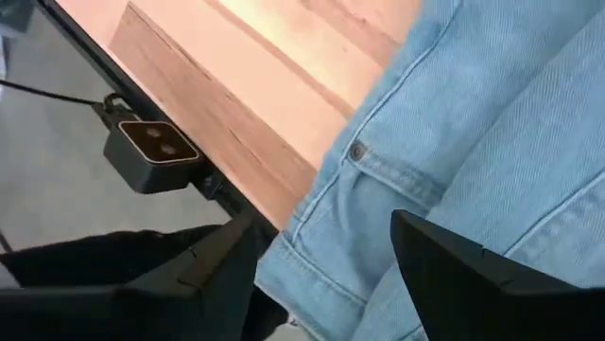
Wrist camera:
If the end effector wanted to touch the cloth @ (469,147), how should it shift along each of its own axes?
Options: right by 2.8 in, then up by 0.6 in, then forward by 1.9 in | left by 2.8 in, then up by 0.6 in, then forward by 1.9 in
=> right by 2.8 in, then up by 0.6 in, then forward by 1.9 in
